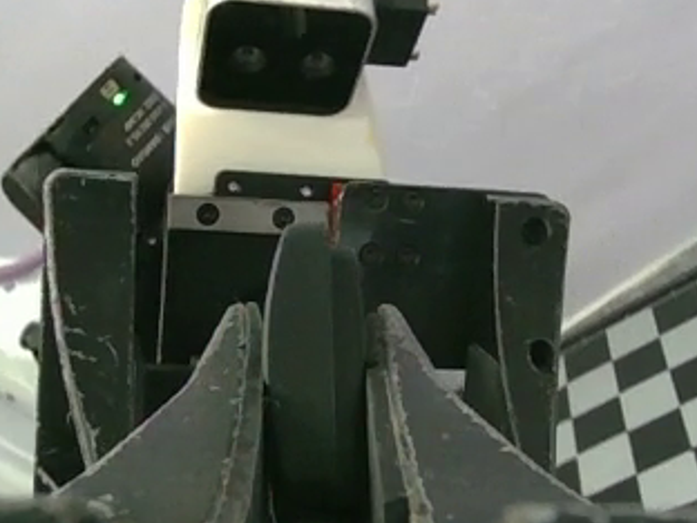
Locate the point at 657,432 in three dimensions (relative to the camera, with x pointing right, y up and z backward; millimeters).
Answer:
(183, -100, -578)

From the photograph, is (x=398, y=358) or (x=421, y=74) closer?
(x=398, y=358)

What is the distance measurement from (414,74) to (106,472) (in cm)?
68.0

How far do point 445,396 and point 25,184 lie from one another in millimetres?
245

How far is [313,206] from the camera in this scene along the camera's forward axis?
259mm

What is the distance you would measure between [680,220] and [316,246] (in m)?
0.728

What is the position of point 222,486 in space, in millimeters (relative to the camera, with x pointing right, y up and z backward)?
(-11, -19, -82)

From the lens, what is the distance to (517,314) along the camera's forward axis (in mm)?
247

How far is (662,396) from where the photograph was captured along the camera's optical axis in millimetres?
597

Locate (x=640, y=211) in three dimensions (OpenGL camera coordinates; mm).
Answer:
(238, 42, -793)

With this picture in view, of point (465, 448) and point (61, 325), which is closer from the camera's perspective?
point (465, 448)

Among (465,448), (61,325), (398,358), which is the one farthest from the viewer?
(61,325)

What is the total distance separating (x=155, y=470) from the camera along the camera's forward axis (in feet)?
0.280

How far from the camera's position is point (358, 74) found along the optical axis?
0.828ft

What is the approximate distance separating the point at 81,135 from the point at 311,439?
22.2cm

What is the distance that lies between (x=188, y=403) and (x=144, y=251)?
149mm

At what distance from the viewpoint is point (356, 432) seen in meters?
0.112

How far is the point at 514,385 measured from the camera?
0.240m

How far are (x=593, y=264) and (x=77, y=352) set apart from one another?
2.147ft

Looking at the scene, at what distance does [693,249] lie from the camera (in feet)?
2.386

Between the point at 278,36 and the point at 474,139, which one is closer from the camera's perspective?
the point at 278,36

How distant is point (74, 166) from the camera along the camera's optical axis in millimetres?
305

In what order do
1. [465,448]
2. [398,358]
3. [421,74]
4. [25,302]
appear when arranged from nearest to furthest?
[465,448] → [398,358] → [25,302] → [421,74]
